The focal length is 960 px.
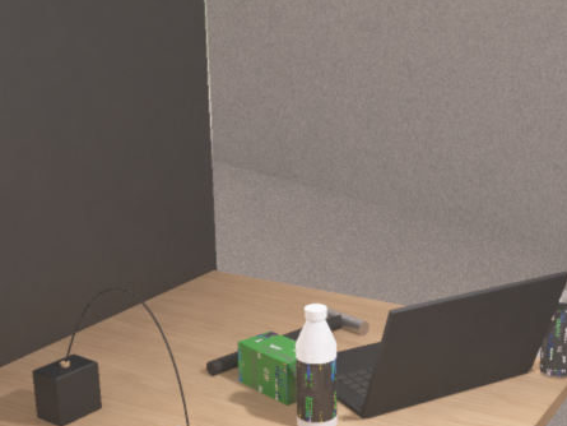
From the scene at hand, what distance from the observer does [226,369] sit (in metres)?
1.536

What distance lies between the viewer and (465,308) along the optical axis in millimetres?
1325

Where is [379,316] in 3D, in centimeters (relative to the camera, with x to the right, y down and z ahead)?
(17.7, 19.3, 176.7)

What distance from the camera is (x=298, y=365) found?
4.356 ft

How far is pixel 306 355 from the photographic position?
4.304 ft

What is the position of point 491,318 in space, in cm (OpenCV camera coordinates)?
(30.1, 15.2, 136.8)

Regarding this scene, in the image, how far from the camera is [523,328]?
1423 mm

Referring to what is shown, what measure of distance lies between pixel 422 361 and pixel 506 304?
149 millimetres

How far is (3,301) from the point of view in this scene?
62.32 inches

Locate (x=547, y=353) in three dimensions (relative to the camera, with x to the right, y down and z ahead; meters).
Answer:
(0.416, 0.222, 1.480)

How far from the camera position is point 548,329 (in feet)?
4.822

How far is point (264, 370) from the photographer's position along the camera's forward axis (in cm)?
145.0

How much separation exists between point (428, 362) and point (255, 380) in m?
0.279

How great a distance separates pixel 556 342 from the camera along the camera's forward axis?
1.466 m
